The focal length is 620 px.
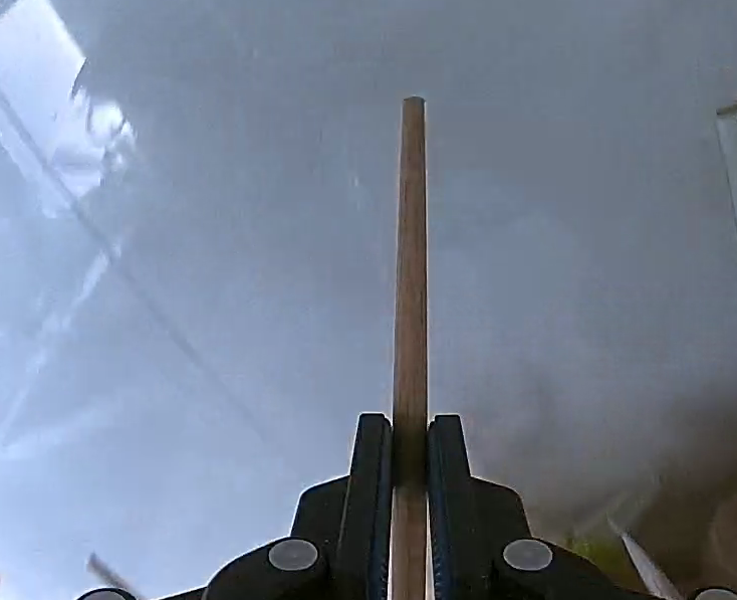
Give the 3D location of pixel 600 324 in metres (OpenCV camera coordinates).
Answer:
(0.115, 0.013, 0.291)

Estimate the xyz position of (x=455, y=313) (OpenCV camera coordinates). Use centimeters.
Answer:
(4.1, 0.6, 29.1)

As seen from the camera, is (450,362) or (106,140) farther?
(450,362)

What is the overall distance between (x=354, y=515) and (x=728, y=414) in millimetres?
321

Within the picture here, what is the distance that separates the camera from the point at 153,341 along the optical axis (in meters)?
0.30

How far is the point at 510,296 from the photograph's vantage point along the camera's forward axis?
285 millimetres

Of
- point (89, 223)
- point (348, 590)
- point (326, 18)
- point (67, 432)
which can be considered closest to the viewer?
point (348, 590)

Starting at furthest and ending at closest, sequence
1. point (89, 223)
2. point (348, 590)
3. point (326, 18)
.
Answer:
point (89, 223)
point (326, 18)
point (348, 590)

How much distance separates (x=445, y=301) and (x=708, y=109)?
15.1 centimetres

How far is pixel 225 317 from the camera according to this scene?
295 millimetres

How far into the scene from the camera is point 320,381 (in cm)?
31.3

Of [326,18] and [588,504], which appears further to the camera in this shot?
[588,504]

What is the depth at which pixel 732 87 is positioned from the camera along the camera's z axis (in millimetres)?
226

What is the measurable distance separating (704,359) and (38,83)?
1.188 feet

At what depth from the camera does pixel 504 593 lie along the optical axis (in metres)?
0.07

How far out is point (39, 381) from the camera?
1.041ft

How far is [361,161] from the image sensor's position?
0.834ft

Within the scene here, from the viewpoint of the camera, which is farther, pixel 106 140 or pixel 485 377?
pixel 485 377

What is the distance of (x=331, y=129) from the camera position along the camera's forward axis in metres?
0.25

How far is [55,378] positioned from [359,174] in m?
0.21

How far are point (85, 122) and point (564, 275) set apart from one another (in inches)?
9.05

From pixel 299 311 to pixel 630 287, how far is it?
0.525 ft

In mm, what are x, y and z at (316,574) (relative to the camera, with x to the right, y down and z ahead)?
(-7, 36, 76)
